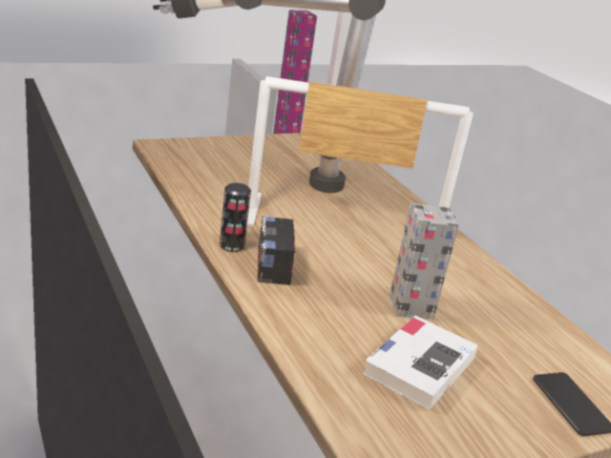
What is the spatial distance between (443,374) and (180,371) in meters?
1.518

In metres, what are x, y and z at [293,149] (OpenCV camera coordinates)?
(-0.033, -0.219, 2.040)

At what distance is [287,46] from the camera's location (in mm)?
2832

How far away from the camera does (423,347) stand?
125.6 cm

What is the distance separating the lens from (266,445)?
2301mm

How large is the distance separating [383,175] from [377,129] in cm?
42.4

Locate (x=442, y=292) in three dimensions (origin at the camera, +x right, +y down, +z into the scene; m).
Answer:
(0.272, 0.126, 1.480)

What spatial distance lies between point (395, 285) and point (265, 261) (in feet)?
0.815

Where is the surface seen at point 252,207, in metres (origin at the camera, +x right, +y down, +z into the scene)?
(-0.118, -0.048, 1.659)

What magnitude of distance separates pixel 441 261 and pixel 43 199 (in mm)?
899

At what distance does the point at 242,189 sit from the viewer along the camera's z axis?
1.457 m

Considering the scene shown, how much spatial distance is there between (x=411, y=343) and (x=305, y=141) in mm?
523

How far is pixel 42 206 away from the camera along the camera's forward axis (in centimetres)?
168.2

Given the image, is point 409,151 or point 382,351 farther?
point 409,151

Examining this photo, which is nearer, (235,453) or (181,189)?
(181,189)

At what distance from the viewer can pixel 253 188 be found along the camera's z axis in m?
1.636

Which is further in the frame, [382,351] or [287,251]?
[287,251]

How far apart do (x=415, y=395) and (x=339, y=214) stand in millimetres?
636

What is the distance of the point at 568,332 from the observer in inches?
55.72

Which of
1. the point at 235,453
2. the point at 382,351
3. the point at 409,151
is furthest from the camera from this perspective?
the point at 235,453

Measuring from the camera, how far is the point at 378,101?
5.011 ft

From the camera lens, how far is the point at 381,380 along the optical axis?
1.200 meters

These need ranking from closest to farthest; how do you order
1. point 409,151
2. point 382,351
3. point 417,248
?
1. point 382,351
2. point 417,248
3. point 409,151
